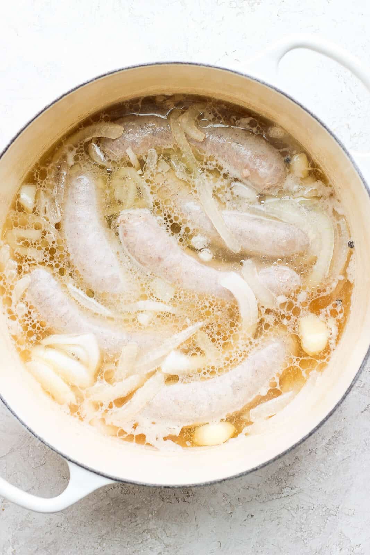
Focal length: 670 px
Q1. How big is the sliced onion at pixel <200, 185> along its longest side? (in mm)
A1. roughly 100 mm

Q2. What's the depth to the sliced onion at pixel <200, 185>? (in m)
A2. roughly 0.449 m

